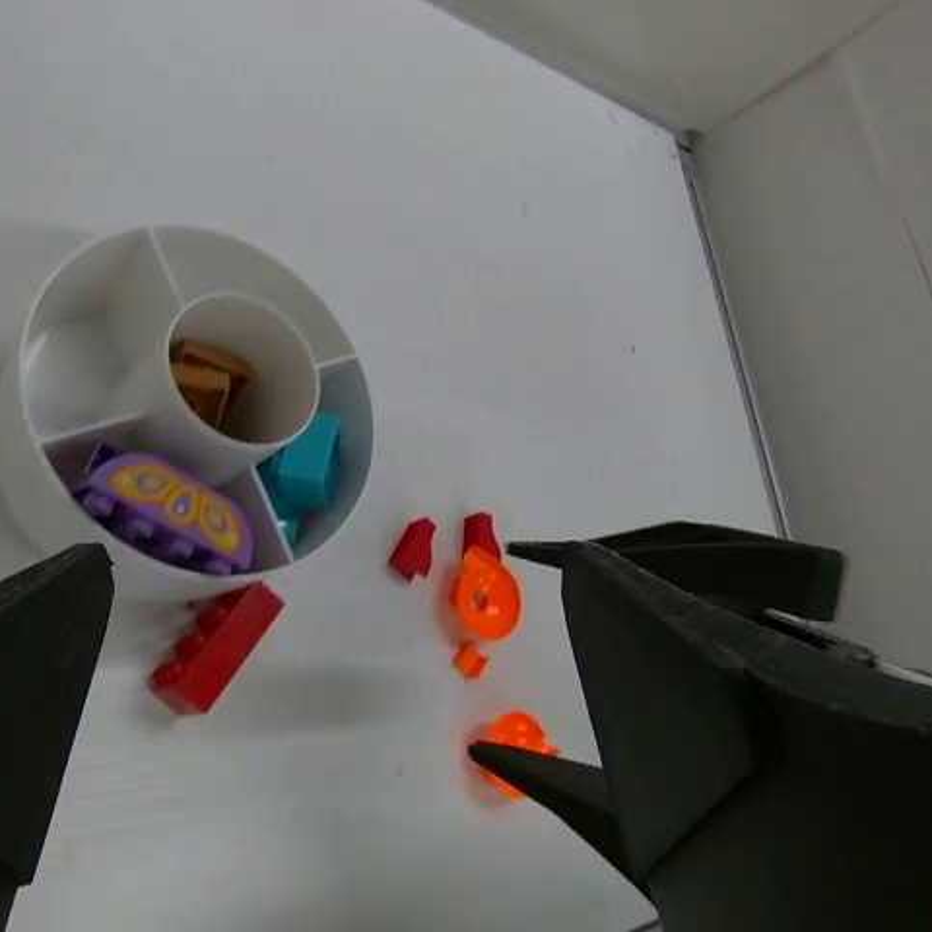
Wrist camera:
Does the left half of the photo contain less or more of the purple lego @ (167, 509) than the right half? Return JSON.
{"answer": "more"}
Sweeping your gaze down the frame from its upper edge, which would you notice first, the red brick @ (218, 645) or the brown lego @ (206, 379)? Return JSON.
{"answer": "the brown lego"}
Which way should the purple lego @ (167, 509) be pushed to move it toward the nearest side edge of the photo, left or right? Return JSON.
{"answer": "left"}
Taking image rows numbered from the top, is the row of the red brick @ (218, 645) minus the row of the brown lego @ (206, 379) positive or negative? Return JSON.
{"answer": "positive"}
